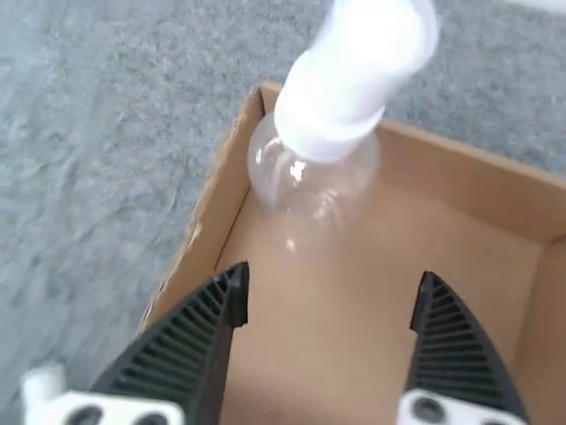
### So is the point at (103, 102) further from the camera than 20 in, would you say? Answer yes or no.
No.

### Estimate how far from the lens the point at (244, 312) is. Report lengths in inches. Roughly is fine.
5

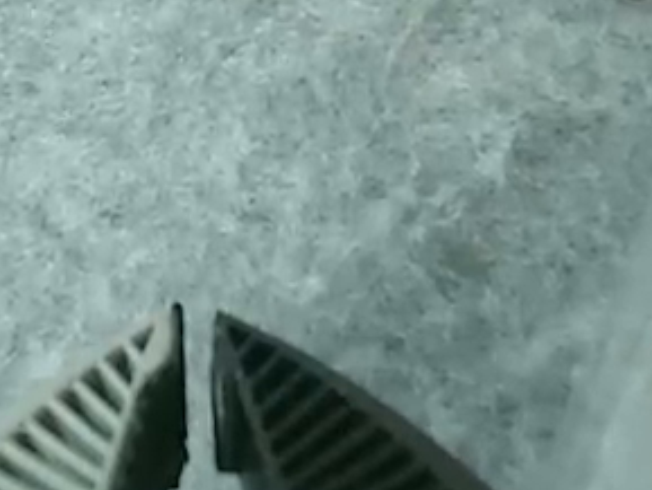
### So is the point at (28, 256) further from the camera than 4 in, would you say? Answer yes or no.
Yes.

### Estimate how far from the lens the point at (156, 91) is. Report lengths in inches. Roughly is fine.
8

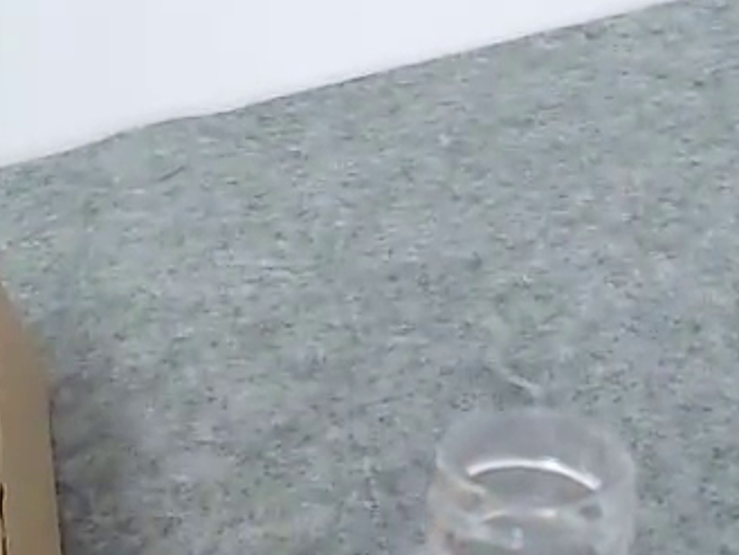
### So is the point at (266, 106) further from the camera than 10 in, would you say? Answer yes or no.
Yes.

### Estimate how far from the lens the point at (243, 32) is. Report lengths in inches. Roughly is fine.
19

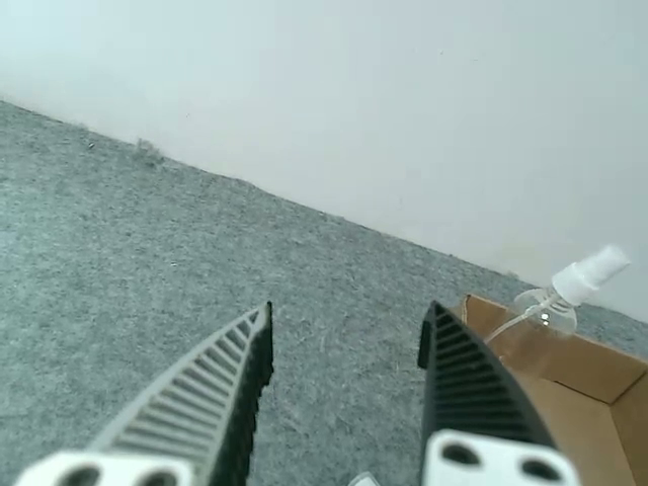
### So is the point at (362, 351) further from the camera than 9 in, would you say? Answer yes or no.
Yes.

### Estimate how far from the lens the capped bottle at (567, 294) is. Report lengths in inches. Roughly is fine.
11

